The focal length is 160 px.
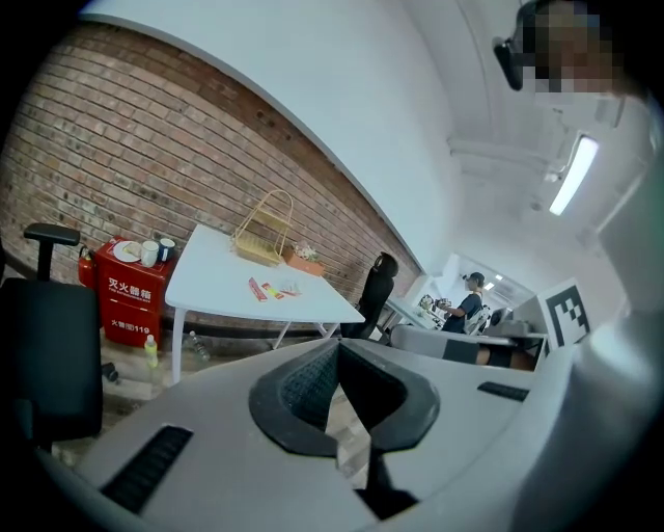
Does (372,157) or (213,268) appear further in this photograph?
(372,157)

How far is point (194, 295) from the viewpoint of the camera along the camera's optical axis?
0.278 meters

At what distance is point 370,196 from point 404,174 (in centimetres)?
42.1

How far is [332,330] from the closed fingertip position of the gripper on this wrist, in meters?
0.811

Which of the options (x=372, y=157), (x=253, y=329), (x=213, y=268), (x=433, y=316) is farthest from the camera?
(x=433, y=316)

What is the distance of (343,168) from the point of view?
868 millimetres

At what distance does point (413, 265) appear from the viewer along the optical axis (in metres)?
2.428

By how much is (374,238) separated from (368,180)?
2.089 feet

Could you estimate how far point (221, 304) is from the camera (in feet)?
1.033

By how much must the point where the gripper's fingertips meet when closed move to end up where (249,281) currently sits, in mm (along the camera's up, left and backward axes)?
(-5, 298, -383)

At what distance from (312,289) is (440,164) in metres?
1.957

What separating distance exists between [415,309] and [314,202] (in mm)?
2220

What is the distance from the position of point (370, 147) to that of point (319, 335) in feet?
5.737

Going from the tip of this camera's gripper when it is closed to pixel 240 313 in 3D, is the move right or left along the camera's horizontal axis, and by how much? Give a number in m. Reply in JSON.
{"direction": "left", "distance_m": 0.236}

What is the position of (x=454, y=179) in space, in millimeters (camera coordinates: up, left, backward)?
(1249, -1772, -1796)

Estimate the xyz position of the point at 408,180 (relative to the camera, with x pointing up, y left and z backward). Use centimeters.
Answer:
(73.8, -64.9, -120.6)

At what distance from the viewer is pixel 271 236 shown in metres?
0.900

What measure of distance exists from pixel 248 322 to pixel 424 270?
2.690 m

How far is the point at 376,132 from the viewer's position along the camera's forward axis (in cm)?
82.2

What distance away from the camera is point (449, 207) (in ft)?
6.705

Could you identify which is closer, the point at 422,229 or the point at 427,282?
the point at 422,229

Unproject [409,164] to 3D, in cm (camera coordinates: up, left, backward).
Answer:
(84.8, -63.7, -112.8)

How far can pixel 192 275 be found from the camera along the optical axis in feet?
1.064

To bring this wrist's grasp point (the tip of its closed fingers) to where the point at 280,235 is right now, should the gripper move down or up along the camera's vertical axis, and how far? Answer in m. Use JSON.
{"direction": "up", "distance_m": 0.232}

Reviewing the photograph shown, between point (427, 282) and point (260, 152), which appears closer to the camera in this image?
point (260, 152)

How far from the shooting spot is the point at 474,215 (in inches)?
95.66

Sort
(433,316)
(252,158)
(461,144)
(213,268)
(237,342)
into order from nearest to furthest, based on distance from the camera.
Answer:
(213,268)
(252,158)
(237,342)
(461,144)
(433,316)
